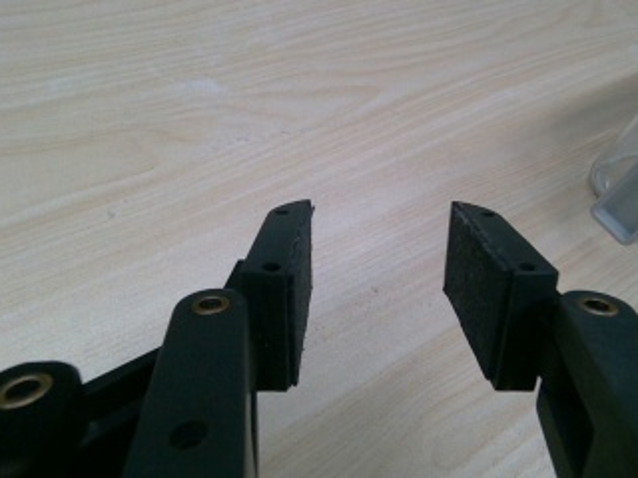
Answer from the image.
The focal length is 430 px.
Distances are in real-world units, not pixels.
The straight-line distance between the spot at pixel (x=272, y=451) and the spot at pixel (x=433, y=32) is 26.7 centimeters.
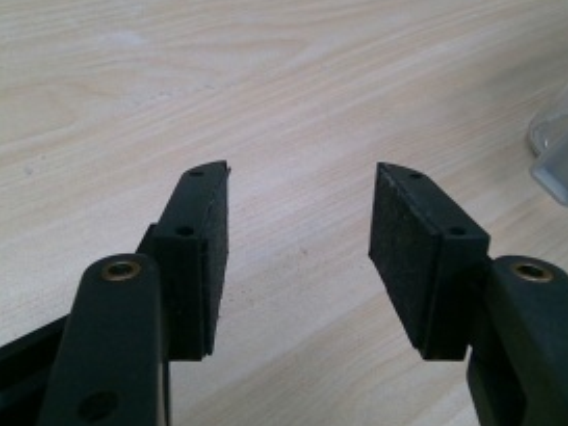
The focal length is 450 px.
The straight-line distance between the spot at pixel (x=238, y=225) and the spot at pixel (x=440, y=404) is 9.3 centimeters.
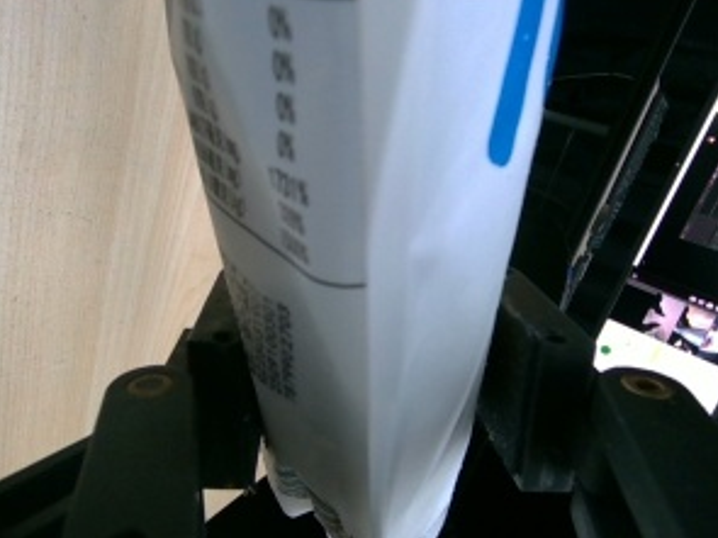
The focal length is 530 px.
The straight-line distance between the spot at pixel (x=222, y=315) and the spot at pixel (x=570, y=174) is 168.8 centimeters.
